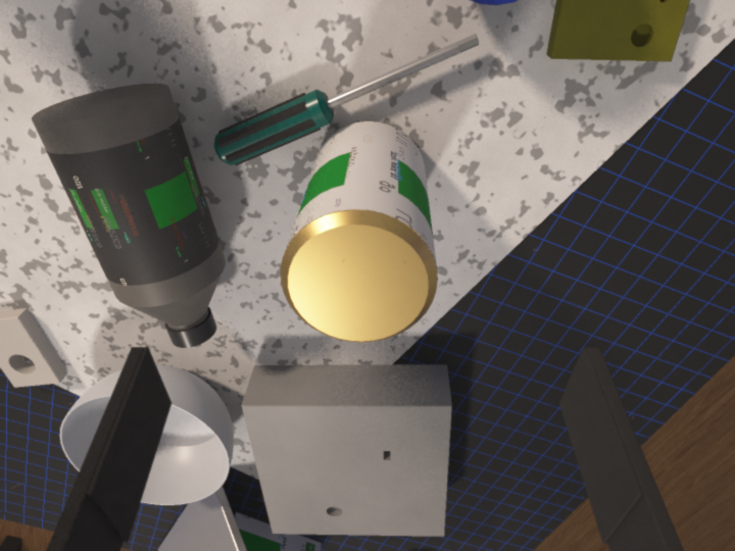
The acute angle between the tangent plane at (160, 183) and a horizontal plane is 50°.
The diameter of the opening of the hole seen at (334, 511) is 0.5in.
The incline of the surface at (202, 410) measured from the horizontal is 87°.
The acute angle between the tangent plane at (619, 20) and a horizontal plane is 0°.
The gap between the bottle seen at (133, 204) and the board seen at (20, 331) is 4.4in.
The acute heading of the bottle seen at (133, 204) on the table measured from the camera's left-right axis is 82°.
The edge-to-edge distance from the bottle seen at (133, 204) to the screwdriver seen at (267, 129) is 0.5in.
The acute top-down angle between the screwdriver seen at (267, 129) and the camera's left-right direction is 24°.
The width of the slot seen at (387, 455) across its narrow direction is 0.2in.
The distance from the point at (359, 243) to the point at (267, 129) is 4.6in.
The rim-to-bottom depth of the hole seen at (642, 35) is 0.2in.
